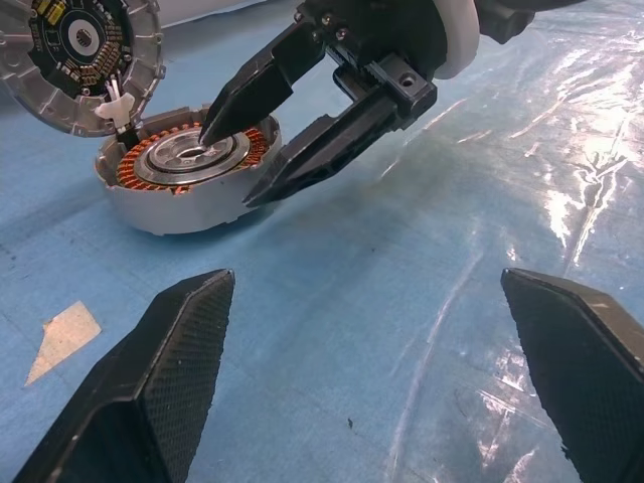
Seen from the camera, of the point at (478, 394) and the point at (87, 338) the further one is the point at (87, 338).
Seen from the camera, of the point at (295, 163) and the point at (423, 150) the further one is the point at (423, 150).
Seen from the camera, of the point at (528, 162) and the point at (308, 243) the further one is the point at (528, 162).
